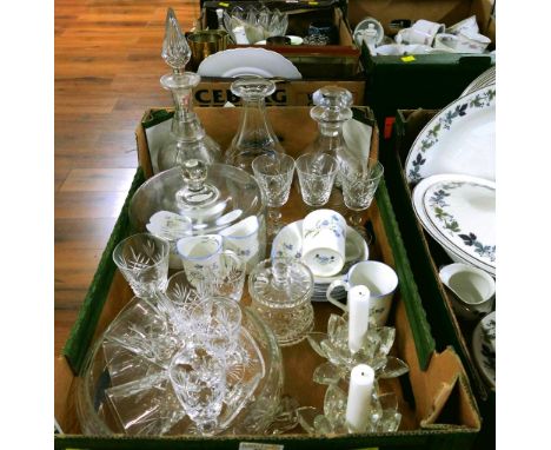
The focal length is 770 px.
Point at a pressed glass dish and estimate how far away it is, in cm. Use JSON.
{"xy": [178, 424], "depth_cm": 103.2}
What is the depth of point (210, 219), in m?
1.238
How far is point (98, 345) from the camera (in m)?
1.088
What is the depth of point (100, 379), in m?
1.068
